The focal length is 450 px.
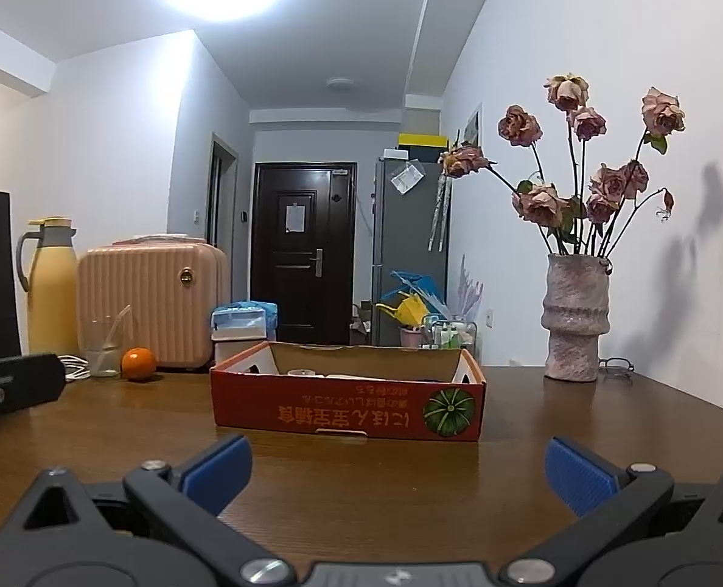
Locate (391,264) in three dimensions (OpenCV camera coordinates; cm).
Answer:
(22.5, -22.0, 341.1)

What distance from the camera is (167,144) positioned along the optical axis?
288.2 cm

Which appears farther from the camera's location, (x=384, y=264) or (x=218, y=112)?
(x=218, y=112)

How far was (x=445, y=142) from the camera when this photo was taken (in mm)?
3467

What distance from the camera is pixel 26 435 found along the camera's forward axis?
43.5 centimetres

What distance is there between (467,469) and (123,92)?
11.666 feet

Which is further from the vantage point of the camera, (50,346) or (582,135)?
(50,346)

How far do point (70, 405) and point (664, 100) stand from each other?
103.8cm

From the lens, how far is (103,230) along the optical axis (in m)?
2.884

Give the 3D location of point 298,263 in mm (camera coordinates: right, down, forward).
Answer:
(-721, -344, 5157)

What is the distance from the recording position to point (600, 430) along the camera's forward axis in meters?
0.517

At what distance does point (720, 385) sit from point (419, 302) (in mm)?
2438

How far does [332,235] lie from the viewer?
16.881ft

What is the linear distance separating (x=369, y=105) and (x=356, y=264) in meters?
1.804

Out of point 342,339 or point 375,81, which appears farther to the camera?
point 342,339

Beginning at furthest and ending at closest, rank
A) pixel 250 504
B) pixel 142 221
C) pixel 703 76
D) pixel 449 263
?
1. pixel 449 263
2. pixel 142 221
3. pixel 703 76
4. pixel 250 504

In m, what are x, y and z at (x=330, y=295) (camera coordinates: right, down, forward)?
(-0.357, 0.020, 5.167)

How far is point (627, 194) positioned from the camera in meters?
0.699

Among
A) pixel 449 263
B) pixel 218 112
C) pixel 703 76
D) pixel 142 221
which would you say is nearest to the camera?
pixel 703 76

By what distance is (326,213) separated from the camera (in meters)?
5.132

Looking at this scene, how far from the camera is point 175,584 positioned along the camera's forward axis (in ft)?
0.156

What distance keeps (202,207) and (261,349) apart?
3275mm

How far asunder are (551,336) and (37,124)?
3.999 metres
